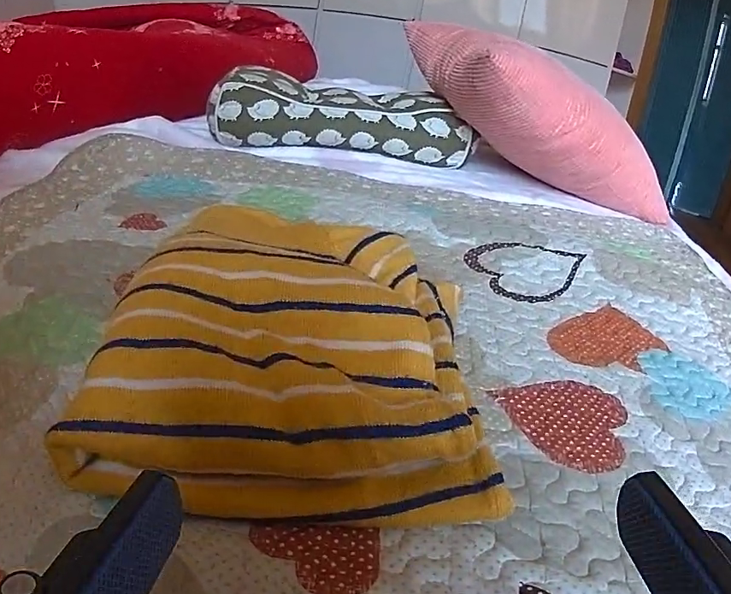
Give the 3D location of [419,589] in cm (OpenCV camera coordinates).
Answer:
(2.1, 12.3, 19.6)

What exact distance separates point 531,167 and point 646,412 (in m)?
0.495

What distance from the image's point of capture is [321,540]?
0.699 feet

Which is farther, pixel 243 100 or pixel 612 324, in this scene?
pixel 243 100

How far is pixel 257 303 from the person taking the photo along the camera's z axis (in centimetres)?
27.3

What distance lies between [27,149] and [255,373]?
0.672 metres

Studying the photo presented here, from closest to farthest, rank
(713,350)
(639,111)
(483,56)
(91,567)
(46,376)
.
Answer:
(91,567) < (46,376) < (713,350) < (483,56) < (639,111)

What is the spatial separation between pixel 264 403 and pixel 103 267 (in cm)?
26.6

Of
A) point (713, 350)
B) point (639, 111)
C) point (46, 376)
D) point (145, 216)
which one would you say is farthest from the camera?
point (639, 111)

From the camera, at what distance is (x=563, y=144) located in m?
0.651

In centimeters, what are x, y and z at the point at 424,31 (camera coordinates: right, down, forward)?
(9.6, -46.4, 82.9)

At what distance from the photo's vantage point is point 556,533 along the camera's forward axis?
227 mm

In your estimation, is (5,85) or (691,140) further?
(691,140)

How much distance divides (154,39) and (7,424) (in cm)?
77.2

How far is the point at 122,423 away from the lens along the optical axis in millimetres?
203

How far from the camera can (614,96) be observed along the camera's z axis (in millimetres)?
2395

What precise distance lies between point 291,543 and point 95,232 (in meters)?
0.365

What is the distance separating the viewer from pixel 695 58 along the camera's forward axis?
2416mm

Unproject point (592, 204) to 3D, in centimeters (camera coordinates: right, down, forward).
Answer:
(34.7, -14.5, 74.8)

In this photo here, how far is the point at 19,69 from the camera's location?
1.893 ft

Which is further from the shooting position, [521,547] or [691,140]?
[691,140]

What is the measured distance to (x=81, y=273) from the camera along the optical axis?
0.389 metres

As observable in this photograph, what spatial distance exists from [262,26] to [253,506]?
1.495 m
